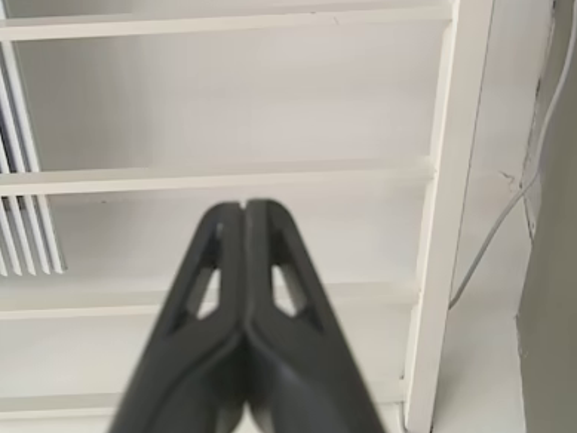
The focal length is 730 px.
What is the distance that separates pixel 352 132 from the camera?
112.1 cm

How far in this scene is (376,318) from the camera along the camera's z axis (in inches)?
44.74

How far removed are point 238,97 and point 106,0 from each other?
237 millimetres

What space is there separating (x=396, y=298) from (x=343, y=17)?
39.8cm

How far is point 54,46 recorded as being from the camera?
39.65 inches

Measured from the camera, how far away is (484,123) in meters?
1.103

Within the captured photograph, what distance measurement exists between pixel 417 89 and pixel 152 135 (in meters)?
0.404

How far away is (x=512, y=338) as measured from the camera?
117.5cm

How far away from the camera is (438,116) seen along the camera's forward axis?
0.852 m

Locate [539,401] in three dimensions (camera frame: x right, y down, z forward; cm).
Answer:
(35.6, 26.2, 109.3)

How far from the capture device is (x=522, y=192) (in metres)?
1.113

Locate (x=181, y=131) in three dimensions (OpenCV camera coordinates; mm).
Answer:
(-162, -130, 1101)

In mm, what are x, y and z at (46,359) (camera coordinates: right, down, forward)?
(-363, 216, 1087)

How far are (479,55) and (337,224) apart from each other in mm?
451

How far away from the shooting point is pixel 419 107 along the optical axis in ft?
3.613

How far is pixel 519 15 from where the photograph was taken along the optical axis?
1.016 metres
